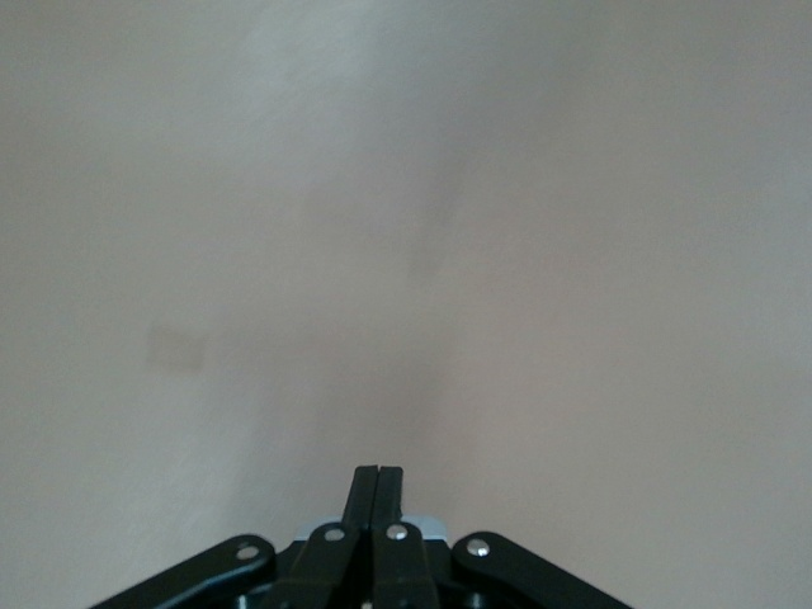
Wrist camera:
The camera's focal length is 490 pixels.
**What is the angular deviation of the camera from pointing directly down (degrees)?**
13 deg.

